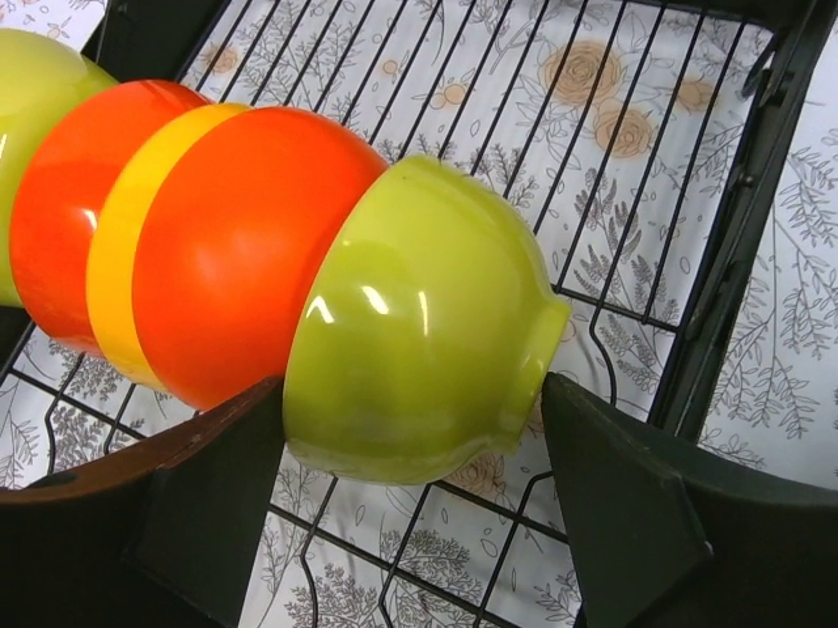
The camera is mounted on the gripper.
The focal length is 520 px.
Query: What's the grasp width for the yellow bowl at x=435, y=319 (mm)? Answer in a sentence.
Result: The real-world width of the yellow bowl at x=435, y=319 is close to 63 millimetres.
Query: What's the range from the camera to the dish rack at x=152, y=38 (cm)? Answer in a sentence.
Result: Relative to the camera, the dish rack at x=152, y=38 sits at a depth of 25 centimetres.
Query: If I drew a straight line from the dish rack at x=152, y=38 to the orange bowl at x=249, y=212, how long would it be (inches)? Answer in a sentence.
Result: The straight-line distance between the dish rack at x=152, y=38 and the orange bowl at x=249, y=212 is 7 inches.
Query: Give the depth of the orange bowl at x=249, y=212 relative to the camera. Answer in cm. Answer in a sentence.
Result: From where the picture was taken, the orange bowl at x=249, y=212 is about 13 centimetres away.
